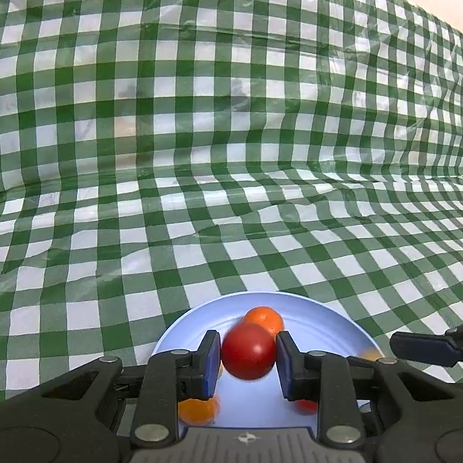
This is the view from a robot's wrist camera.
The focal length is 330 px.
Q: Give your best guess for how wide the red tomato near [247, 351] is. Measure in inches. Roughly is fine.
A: 1 inch
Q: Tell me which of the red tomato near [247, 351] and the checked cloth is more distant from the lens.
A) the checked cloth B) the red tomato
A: A
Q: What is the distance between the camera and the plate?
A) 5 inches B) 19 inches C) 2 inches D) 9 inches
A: D
